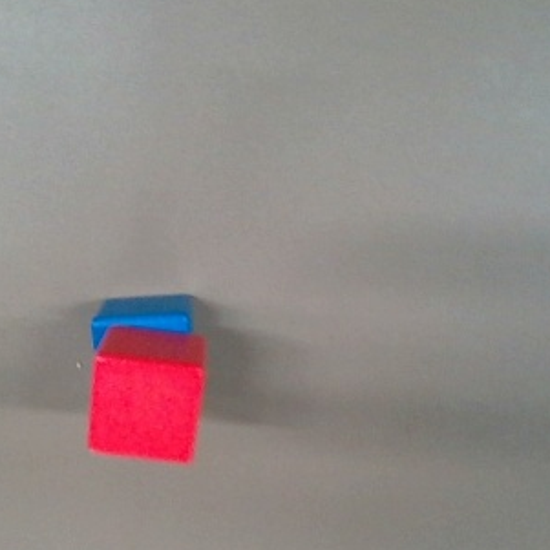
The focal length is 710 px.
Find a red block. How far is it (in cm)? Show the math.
Position in the image: (150, 371)
Endpoints: (139, 455), (154, 332)
Size in pixels = sqrt((154 - 139)^2 + (455 - 332)^2) = 124 px
Physical size: about 6.1 cm
Depth = focal length * physical size / size in pixels = 710 * 6.1 / 124 = 34.9 cm
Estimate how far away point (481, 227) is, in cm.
38.3
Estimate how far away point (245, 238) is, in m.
0.391
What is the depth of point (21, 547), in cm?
45.9
